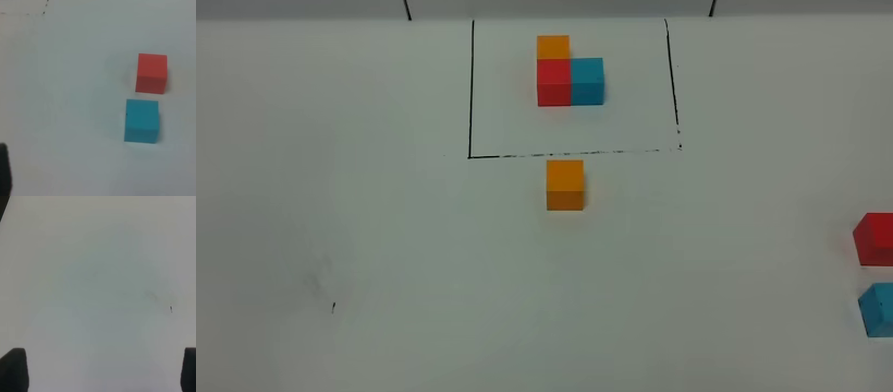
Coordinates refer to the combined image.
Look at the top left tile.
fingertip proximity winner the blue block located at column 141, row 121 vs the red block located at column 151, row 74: the blue block
